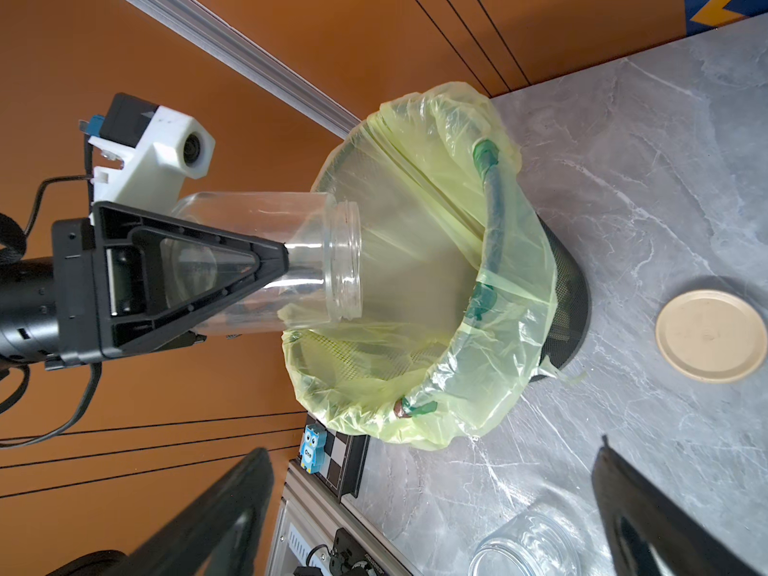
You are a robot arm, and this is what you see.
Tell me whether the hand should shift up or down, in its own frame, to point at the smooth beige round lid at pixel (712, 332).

Go down.

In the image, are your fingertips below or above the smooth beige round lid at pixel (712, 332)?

In the image, the fingertips are below the smooth beige round lid at pixel (712, 332).

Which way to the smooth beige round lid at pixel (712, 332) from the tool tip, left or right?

Pretty sure it's right.

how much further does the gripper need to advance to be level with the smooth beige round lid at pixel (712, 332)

Looks like 18.8 cm.

